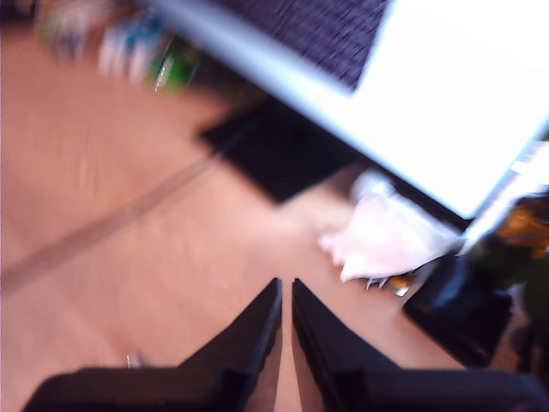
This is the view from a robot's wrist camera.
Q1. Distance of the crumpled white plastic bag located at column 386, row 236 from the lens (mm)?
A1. 448 mm

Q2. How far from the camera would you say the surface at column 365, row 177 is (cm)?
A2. 53.3 cm

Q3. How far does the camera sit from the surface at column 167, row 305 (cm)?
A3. 38.9 cm

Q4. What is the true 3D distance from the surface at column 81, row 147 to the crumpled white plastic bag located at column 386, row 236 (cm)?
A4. 41.9 cm

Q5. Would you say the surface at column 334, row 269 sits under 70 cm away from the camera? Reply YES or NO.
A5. YES

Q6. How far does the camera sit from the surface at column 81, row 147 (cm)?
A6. 53.5 cm

